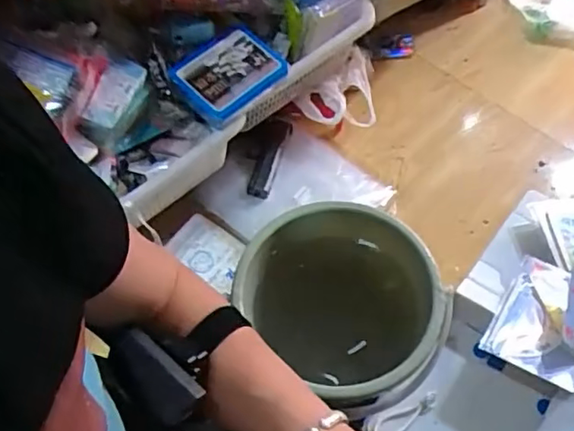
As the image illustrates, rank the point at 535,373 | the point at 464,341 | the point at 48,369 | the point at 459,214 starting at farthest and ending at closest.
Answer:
the point at 459,214 → the point at 464,341 → the point at 535,373 → the point at 48,369

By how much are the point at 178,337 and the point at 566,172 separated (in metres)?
0.89

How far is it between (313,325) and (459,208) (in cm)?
37.5

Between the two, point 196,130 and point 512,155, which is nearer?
point 196,130

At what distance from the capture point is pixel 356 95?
43.64 inches

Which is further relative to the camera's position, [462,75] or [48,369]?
[462,75]

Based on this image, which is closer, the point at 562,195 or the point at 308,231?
the point at 308,231

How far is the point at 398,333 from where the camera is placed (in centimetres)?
78.3

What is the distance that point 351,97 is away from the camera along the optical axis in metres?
1.11

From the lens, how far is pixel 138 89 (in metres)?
0.80

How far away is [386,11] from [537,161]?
386 mm

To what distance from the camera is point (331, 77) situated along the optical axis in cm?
102.6

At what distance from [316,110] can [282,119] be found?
69 millimetres

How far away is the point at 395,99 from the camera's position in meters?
1.15

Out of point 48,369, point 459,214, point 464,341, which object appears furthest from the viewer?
point 459,214

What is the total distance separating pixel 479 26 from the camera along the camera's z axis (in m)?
1.20

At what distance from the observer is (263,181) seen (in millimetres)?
978

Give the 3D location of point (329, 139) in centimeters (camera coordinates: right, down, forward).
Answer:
(8.0, -14.2, 107.6)

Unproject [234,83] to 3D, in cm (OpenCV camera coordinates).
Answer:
(-7.1, -18.1, 79.9)

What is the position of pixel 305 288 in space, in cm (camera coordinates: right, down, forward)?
(2.6, 10.2, 79.7)

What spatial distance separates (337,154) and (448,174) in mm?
205

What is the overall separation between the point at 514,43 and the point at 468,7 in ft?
0.52

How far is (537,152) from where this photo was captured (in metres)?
1.05
